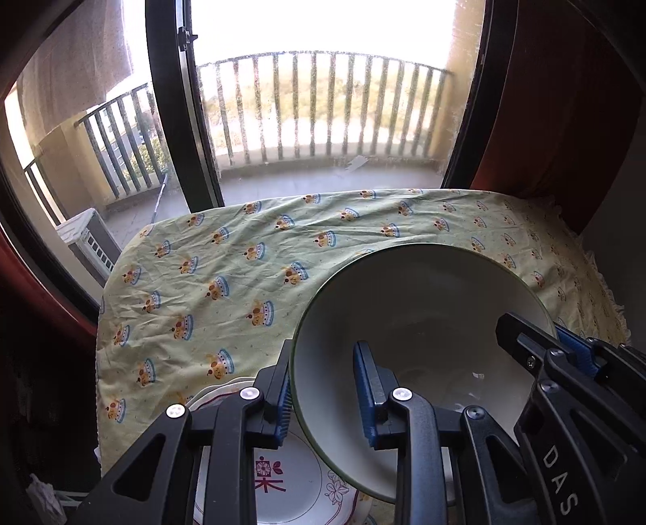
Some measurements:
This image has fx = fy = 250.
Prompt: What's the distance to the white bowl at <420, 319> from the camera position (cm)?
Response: approximately 12.6 cm

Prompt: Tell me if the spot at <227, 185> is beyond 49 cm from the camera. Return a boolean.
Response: true

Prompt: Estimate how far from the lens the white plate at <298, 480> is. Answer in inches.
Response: approximately 7.2 in

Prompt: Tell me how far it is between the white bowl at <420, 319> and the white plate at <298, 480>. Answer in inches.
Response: approximately 7.8 in

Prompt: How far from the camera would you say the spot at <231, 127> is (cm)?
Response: approximately 48.8 cm

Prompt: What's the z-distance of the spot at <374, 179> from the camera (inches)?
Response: approximately 27.3 in

